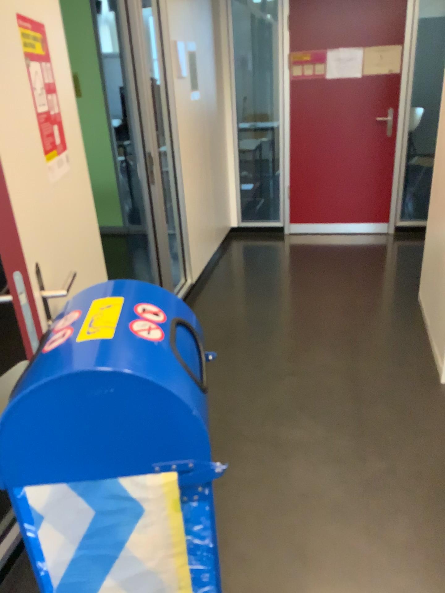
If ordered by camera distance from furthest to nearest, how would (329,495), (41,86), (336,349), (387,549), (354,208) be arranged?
(354,208)
(336,349)
(329,495)
(387,549)
(41,86)

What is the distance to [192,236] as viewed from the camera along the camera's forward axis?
3.66 metres

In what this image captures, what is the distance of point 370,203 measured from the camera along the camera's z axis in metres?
4.60

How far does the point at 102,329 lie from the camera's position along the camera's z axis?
2.95ft

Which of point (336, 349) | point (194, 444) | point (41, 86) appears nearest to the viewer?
point (194, 444)

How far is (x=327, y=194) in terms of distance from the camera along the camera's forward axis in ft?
15.3

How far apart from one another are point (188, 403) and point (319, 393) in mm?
1727

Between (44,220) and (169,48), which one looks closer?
(44,220)

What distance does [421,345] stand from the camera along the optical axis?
276 cm

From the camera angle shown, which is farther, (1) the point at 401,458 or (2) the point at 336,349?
(2) the point at 336,349

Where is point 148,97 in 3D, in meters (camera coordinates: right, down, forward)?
(-0.47, -1.23, 3.09)

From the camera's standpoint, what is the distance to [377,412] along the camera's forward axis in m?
2.27

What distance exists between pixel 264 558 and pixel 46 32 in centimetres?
177

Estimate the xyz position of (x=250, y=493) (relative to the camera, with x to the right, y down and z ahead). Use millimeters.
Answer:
(112, 792, 1883)

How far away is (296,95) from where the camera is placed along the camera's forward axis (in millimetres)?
4352

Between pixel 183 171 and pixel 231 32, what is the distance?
1847 millimetres

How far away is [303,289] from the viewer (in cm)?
361

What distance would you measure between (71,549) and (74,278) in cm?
89

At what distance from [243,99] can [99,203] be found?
180cm

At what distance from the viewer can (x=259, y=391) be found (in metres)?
2.49

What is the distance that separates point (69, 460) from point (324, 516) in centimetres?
123

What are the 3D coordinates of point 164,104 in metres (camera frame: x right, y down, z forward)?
(-0.37, -1.20, 3.13)

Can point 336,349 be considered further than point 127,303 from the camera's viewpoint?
Yes
